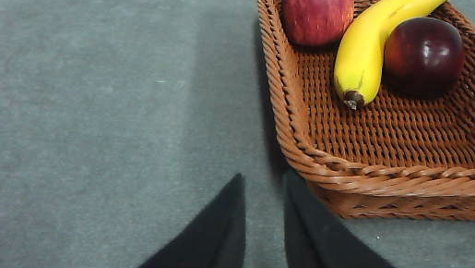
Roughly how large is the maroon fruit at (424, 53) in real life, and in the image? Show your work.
True size: about 6.8 cm
Endpoints: (422, 98), (426, 17)
Size in the image = sqrt((426 - 422)^2 + (98 - 17)^2) = 81 px
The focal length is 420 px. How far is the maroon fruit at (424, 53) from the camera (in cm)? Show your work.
Distance = focal length * true size / size in the image = 420 * 6.8 / 81 = 35.3 cm
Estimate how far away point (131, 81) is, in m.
0.355
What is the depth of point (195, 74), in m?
0.375
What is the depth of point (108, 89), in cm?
34.3
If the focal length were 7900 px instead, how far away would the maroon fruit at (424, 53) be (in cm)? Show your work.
Distance = focal length * true size / size in the image = 7900 * 6.8 / 81 = 663.2 cm
